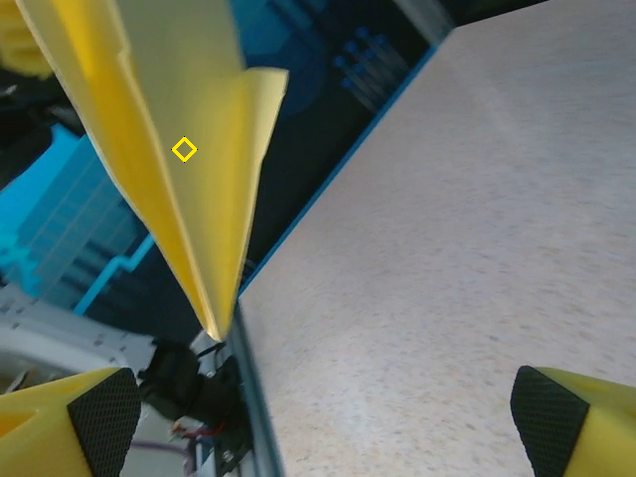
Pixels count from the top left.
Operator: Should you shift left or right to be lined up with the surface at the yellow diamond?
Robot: Left
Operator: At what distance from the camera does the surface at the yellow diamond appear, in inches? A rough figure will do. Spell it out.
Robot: Five inches
